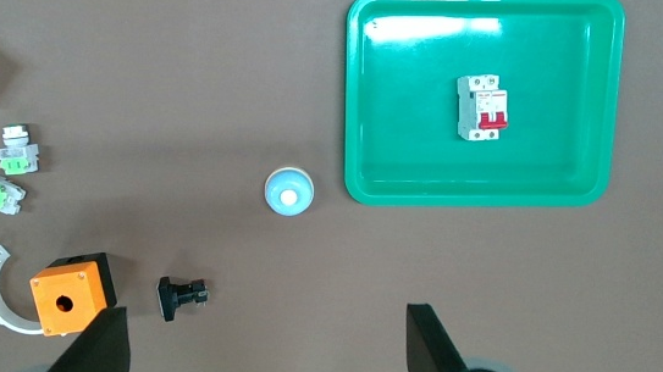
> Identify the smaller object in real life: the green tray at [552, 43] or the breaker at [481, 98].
the breaker
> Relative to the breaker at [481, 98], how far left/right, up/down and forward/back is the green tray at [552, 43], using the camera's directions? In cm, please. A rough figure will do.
11 cm to the right, 7 cm up, 5 cm forward
